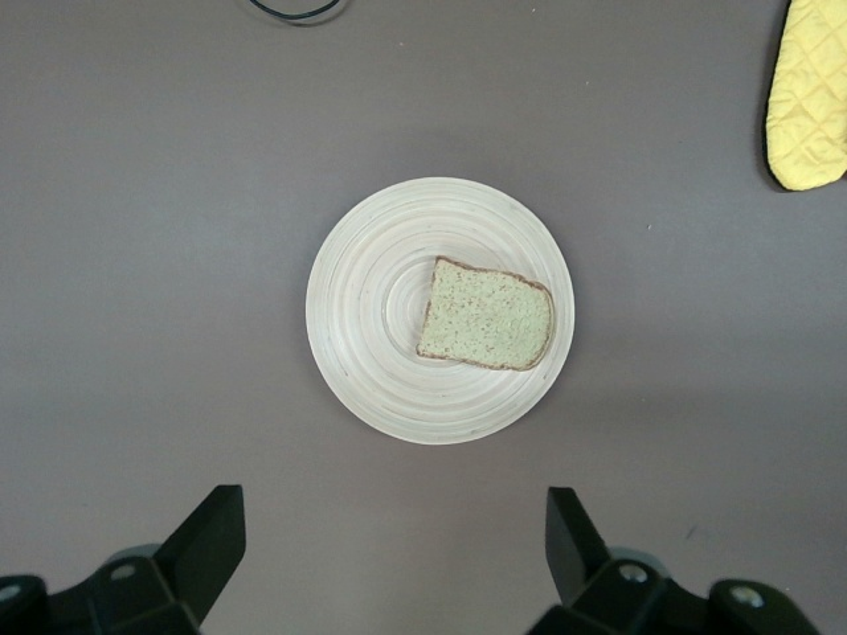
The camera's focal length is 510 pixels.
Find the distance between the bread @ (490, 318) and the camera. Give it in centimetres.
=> 58.0 cm
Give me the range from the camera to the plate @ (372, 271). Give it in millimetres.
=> 601 mm
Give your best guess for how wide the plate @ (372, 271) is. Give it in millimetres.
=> 303 mm
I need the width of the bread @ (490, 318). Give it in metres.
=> 0.144 m
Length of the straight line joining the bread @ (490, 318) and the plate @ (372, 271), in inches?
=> 5.8 in
